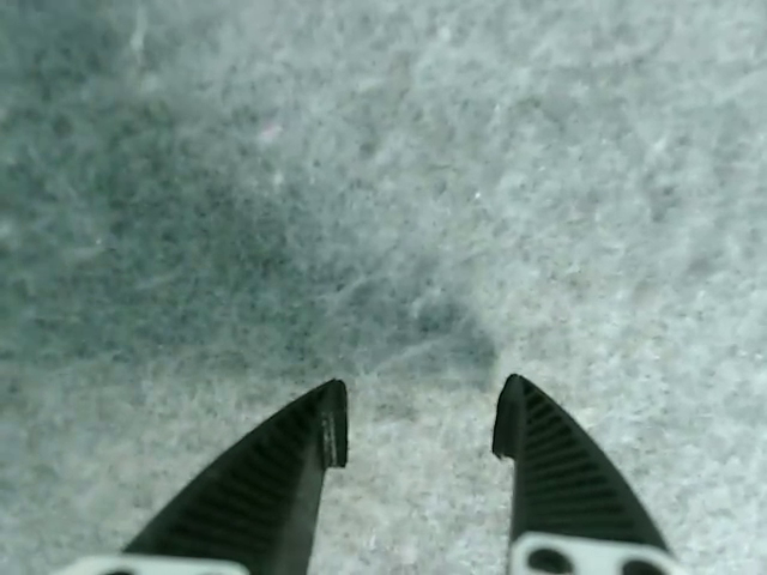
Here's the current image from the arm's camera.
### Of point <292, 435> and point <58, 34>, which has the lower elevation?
point <58, 34>

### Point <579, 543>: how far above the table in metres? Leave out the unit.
0.057

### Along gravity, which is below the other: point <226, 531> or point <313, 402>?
point <313, 402>

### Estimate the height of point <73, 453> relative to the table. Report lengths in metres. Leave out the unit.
0.000

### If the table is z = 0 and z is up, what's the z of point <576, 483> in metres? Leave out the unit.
0.044

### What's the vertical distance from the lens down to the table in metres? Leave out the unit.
0.120

